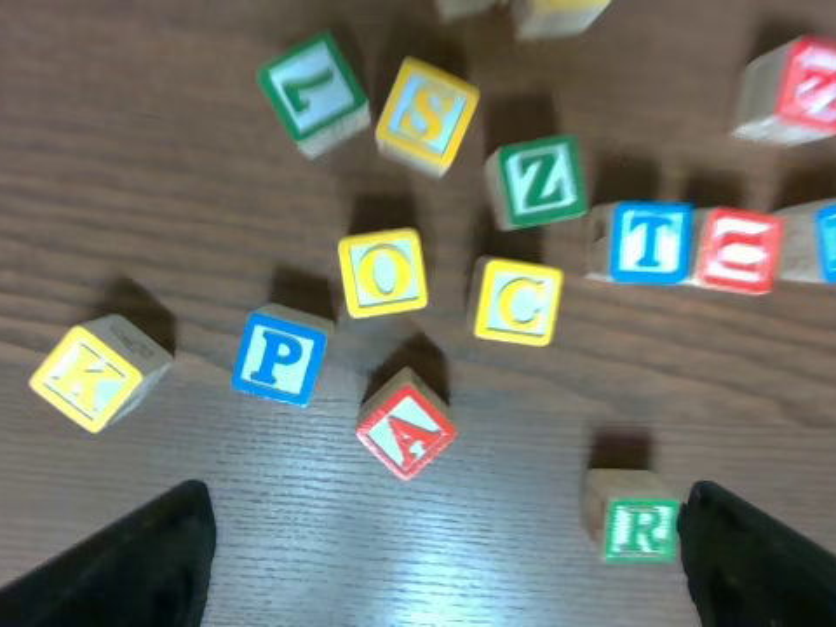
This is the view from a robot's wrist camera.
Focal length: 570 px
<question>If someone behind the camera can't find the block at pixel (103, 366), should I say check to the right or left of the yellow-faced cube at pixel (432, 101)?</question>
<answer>left</answer>
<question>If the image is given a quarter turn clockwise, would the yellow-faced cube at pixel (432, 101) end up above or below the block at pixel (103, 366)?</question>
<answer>below</answer>
